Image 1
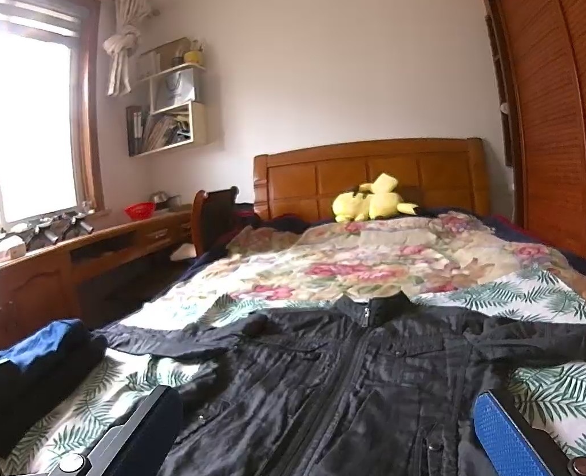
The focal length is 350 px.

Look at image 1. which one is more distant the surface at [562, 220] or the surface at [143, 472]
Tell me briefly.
Farther: the surface at [562, 220]
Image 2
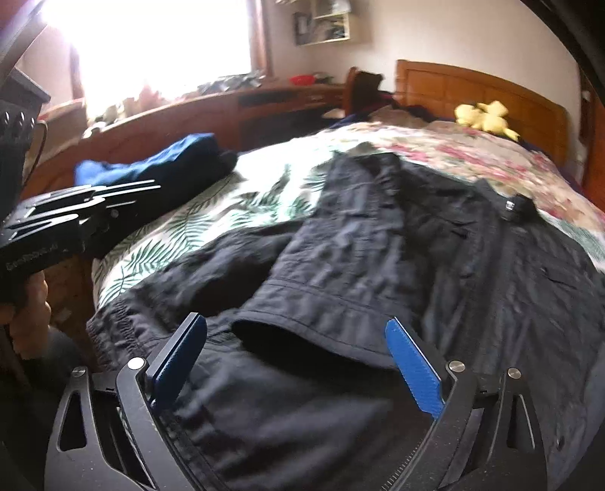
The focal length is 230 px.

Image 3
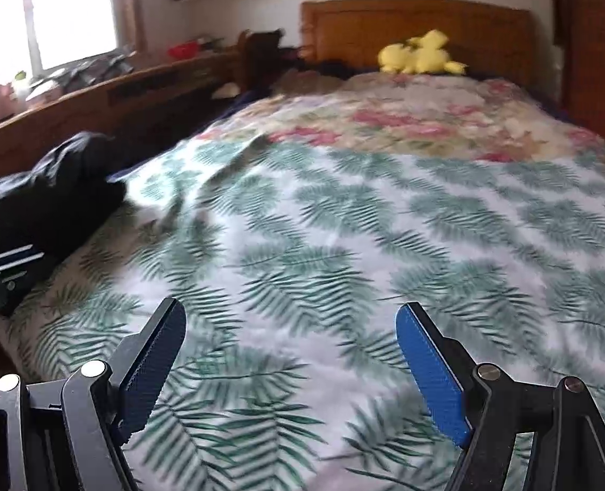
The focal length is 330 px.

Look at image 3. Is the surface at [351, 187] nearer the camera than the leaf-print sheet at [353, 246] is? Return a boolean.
False
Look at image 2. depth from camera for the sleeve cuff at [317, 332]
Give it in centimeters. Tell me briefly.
I'd estimate 13.8 centimeters.
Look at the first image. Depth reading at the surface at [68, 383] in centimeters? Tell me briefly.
About 54.0 centimeters.
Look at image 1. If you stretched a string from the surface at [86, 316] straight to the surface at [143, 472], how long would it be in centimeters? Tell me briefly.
It's about 161.2 centimeters.
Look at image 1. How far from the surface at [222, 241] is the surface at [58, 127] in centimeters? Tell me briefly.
Approximately 135.2 centimeters.
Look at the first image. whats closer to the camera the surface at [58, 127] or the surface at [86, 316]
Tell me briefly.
Pretty sure it's the surface at [86, 316].
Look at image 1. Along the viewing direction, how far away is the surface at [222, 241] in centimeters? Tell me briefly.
180.8 centimeters, roughly.
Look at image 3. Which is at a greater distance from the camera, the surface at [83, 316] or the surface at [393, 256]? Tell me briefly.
The farther one is the surface at [393, 256].
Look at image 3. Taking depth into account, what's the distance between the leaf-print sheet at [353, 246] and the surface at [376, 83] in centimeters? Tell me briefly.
About 132.6 centimeters.
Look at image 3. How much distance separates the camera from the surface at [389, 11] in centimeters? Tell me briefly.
I'd say 152.4 centimeters.
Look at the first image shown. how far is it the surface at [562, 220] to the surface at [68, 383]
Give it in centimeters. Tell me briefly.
Roughly 167.8 centimeters in a straight line.
